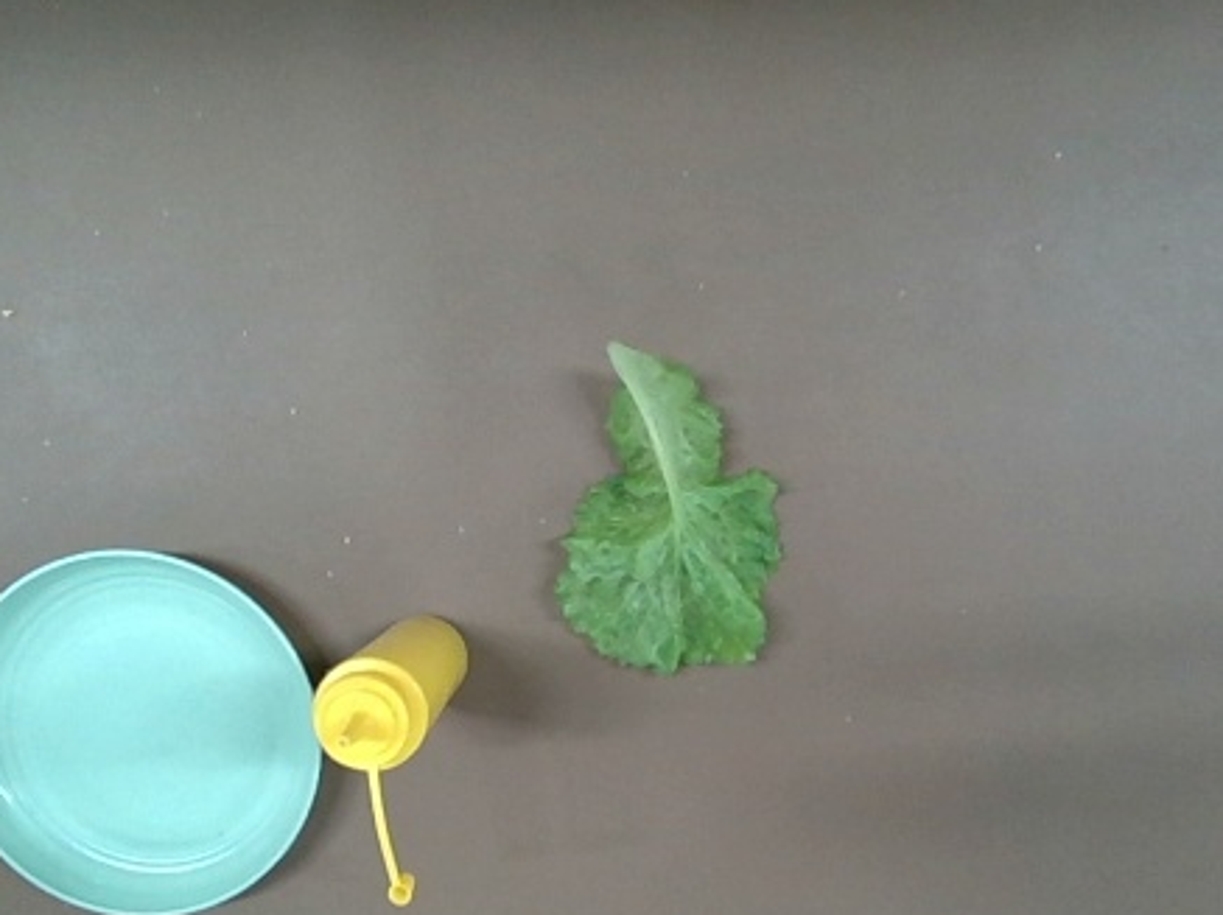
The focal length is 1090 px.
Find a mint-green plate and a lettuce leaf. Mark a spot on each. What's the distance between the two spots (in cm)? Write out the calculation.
Mint-green plate: pixel (130, 734), depth ≈ 58.3 cm
Lettuce leaf: pixel (670, 524), depth ≈ 55.3 cm
Gap in the image plane ≈ 31.0 cm
Depth gap = 58.3 - 55.3 = 3.0 cm
Straight-line distance = √(gap in the image plane² + depth gap²) = √(31.0² + 3.0²) = 31.1 cm
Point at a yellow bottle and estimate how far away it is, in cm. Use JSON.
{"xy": [390, 692], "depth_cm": 43.0}
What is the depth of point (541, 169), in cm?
54.6
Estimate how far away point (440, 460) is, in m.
0.568
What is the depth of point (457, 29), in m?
0.537
